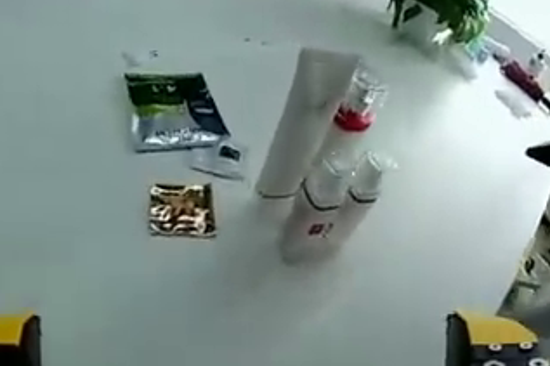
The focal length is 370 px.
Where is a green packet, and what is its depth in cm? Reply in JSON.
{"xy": [177, 115], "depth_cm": 45.4}
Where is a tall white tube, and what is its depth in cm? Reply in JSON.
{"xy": [323, 71], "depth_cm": 26.8}
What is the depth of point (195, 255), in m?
0.320
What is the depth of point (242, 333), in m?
0.275
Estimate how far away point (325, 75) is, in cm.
27.1
